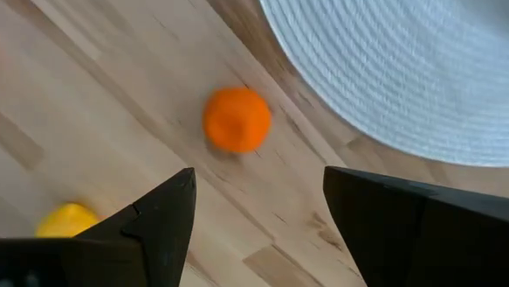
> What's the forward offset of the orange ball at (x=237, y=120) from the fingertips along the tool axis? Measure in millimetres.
About 74 millimetres.
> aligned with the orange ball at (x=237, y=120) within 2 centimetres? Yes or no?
Yes.
